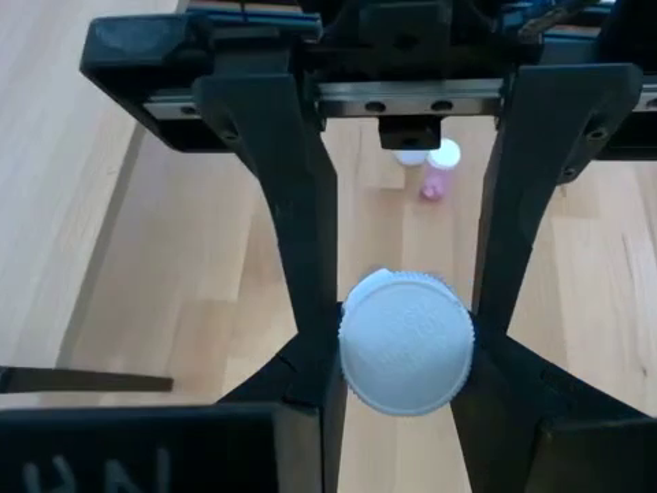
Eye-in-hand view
[INFO] depth to the spot at pixel column 174, row 219: 42.3 cm
[INFO] depth margin the spot at pixel column 390, row 67 over the spot at pixel column 353, row 296: 3.2 cm
[INFO] distance camera to the spot at pixel column 498, row 364: 6.9 cm
[INFO] range delta the spot at pixel column 518, row 249 minus the spot at pixel column 237, row 396: 4.4 cm
